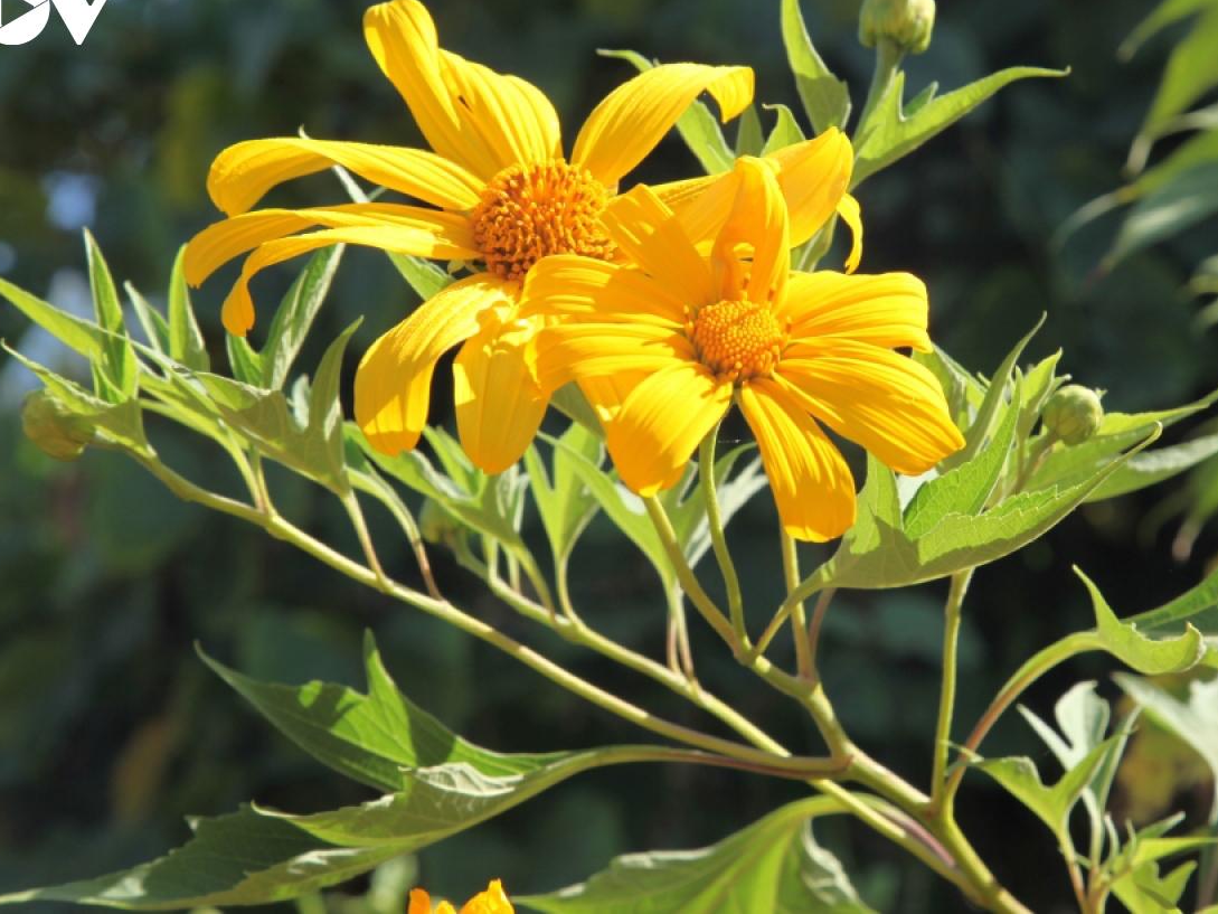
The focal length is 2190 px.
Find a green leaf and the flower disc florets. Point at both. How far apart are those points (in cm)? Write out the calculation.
Green leaf: pixel (220, 868), depth ~ 41.5 cm
Flower disc florets: pixel (539, 217), depth ~ 39.8 cm
Offset across the image ~ 13.7 cm
Depth offset = 41.5 - 39.8 = 1.7 cm
Total distance = sqrt(offset across the image**2 + depth offset**2) = sqrt(13.7**2 + 1.7**2) = 13.8 cm
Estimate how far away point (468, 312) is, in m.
0.381
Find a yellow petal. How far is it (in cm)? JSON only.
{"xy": [291, 223], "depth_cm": 38.8}
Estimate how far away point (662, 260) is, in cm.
37.8
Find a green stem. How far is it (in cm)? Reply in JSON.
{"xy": [482, 631], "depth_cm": 41.4}
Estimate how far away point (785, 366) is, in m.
0.376
